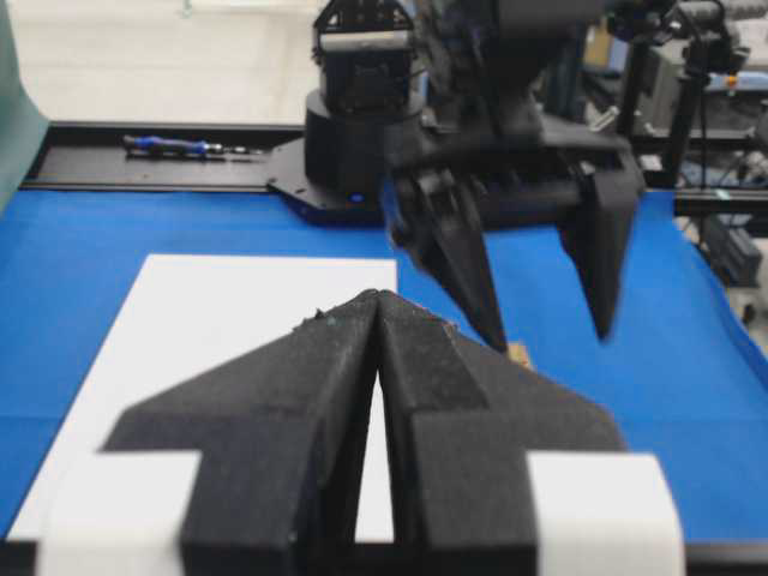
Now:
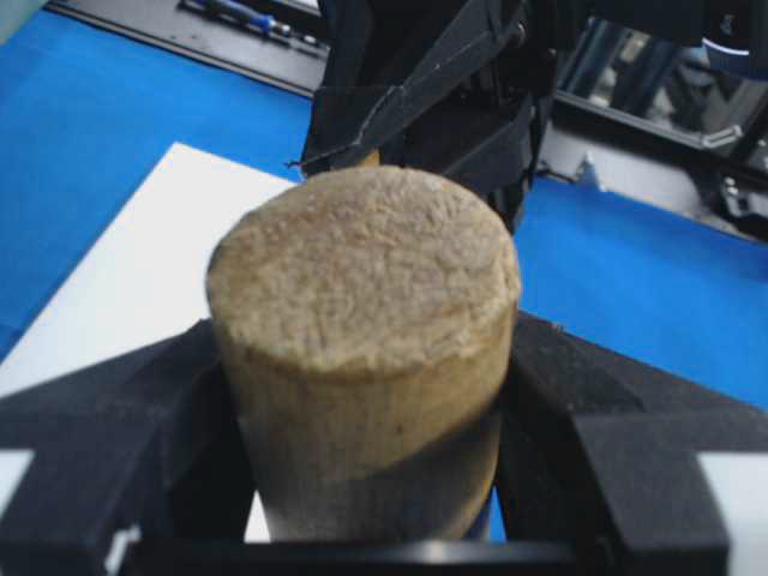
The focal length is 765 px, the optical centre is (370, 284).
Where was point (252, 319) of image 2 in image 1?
moved
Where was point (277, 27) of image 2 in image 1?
[211, 148]
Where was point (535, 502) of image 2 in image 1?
on the gripper
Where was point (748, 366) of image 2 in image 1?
[661, 287]
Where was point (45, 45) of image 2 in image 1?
[26, 215]
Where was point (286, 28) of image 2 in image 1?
[218, 147]
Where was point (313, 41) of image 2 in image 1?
[244, 150]
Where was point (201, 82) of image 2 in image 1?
[158, 206]
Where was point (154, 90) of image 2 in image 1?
[122, 223]
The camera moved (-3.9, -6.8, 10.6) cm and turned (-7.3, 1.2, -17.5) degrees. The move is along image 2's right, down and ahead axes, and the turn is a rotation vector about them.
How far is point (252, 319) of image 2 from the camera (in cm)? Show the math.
Match in image 1: it moved, so can't triangulate
Estimated depth ≈ 9.1 cm
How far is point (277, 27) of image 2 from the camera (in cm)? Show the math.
Match in image 1: (211, 148)
Lens distortion: small
Without the rotation = (211, 148) rotated by (7.3, -1.2, 17.5) degrees = (254, -1)
Disparity in y = -1 − 27 = -28 px
Pixels from centre = -1 − 284 = -285 px
Depth = (focal length × move down − pixels from centre × move ahead) ÷ disparity = (765 × (-6.8) − (-285) × 10.6) ÷ (-28) = (-5202 − (-3021)) ÷ (-28) = -2181 ÷ (-28) = 77.9 cm
